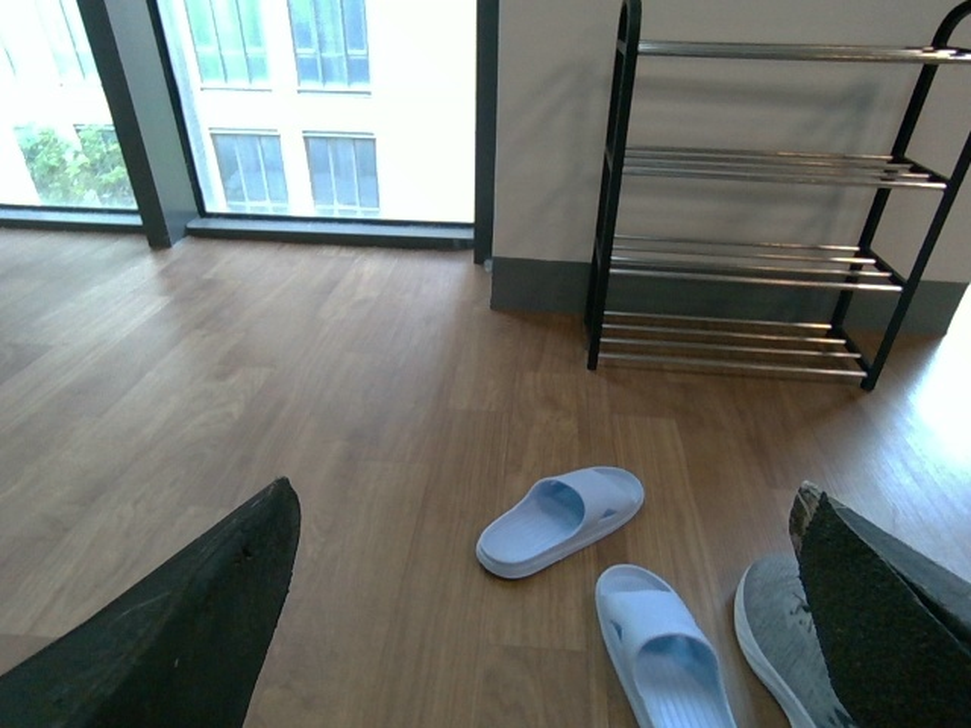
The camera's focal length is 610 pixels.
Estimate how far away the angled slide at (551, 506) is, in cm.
74.3
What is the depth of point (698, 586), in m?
0.69
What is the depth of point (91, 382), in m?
1.04
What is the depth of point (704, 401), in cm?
98.7
